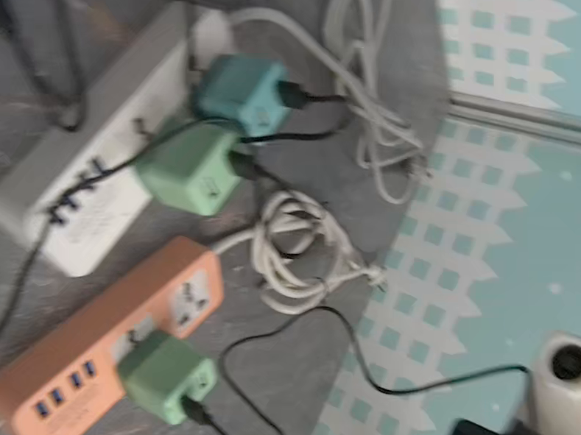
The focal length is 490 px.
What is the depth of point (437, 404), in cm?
76.5
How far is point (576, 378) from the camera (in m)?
0.30
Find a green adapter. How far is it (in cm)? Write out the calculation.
Position in the image: (163, 372)
Edge pixels: (134, 347), (195, 400)
Size in pixels = √((195 - 134)² + (400 - 347)²) = 81 px
True size ≈ 5.0 cm
Depth = focal length · true size / size in pixels = 490 · 5.0 / 81 = 30.2 cm
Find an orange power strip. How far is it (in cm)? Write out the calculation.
Position in the image: (60, 384)
Edge pixels: (9, 431), (214, 254)
Size in pixels = √((214 - 9)² + (431 - 254)²) = 271 px
True size ≈ 15.8 cm
Depth = focal length · true size / size in pixels = 490 · 15.8 / 271 = 28.6 cm
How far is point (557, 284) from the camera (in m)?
0.75
